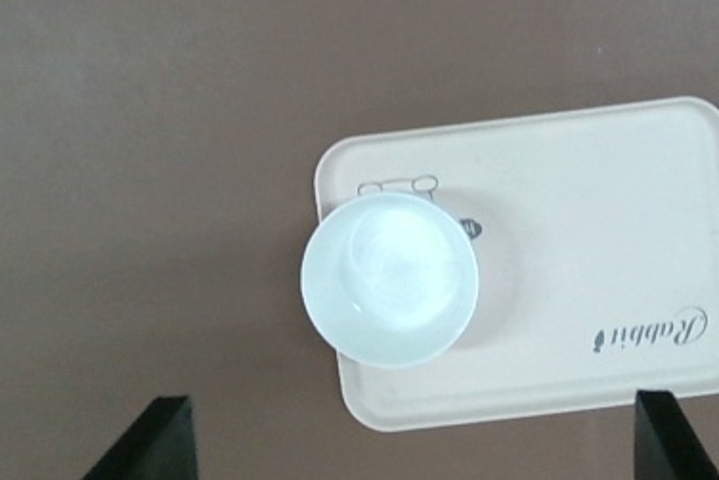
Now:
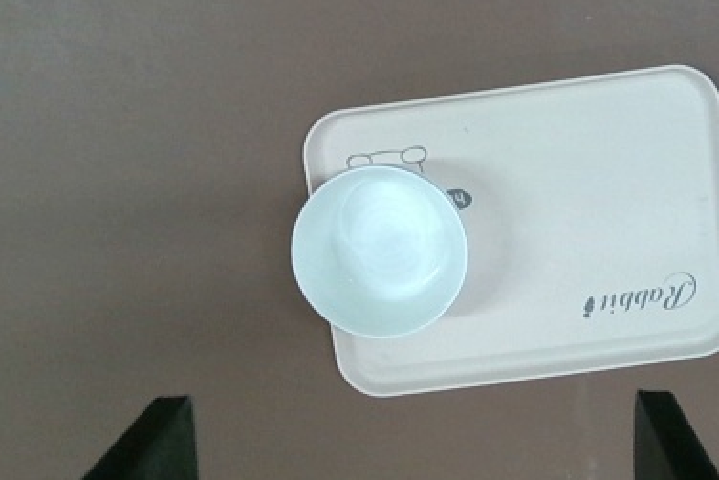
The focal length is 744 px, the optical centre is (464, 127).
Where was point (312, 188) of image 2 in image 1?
[322, 215]
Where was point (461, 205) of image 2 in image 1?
[472, 235]
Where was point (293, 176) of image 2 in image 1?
[304, 205]
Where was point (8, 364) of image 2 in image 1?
[7, 392]
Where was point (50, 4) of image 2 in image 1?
[69, 30]
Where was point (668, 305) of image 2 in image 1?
[679, 339]
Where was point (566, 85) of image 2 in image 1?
[578, 116]
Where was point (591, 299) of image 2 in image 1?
[602, 332]
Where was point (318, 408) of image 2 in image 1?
[322, 442]
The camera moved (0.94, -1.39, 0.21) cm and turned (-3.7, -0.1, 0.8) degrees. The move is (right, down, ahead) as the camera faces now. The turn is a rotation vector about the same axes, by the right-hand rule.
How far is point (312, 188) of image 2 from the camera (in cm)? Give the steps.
Same point in image 1: (322, 215)
Lens distortion: small
With the camera's turn undone = (322, 215) rotated by (3.7, 0.1, -0.8) degrees = (325, 169)
Disparity in y = 169 - 188 = -19 px
Pixels from centre = 169 - 127 = 42 px
Depth = (focal length · move down - pixels from centre · move ahead) / disparity = (744 · (-1.39) - 42 · 0.21) / (-19) = (-1034.16 - 8.82) / (-19) = -1042.98 / (-19) = 54.9 cm
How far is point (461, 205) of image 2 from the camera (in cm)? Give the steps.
Same point in image 1: (472, 235)
Lens distortion: small
With the camera's turn undone = (472, 235) rotated by (3.7, 0.1, -0.8) degrees = (474, 186)
Disparity in y = 186 - 205 = -19 px
Pixels from centre = 186 - 127 = 59 px
Depth = (focal length · move down - pixels from centre · move ahead) / disparity = (744 · (-1.39) - 59 · 0.21) / (-19) = (-1034.16 - 12.39) / (-19) = -1046.55 / (-19) = 55.1 cm
